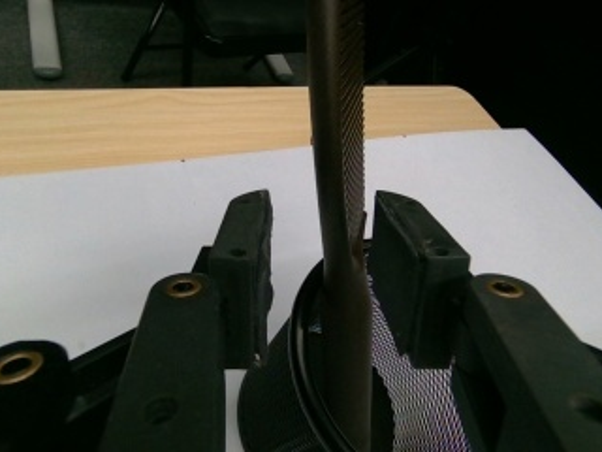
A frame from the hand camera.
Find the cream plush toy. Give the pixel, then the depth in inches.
I can't see the cream plush toy here.

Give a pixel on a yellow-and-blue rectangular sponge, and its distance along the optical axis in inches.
This image doesn't seem to have a yellow-and-blue rectangular sponge in it.

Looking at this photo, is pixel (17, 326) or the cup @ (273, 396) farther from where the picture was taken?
Pixel (17, 326).

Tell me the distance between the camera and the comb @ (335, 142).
3.4 inches.

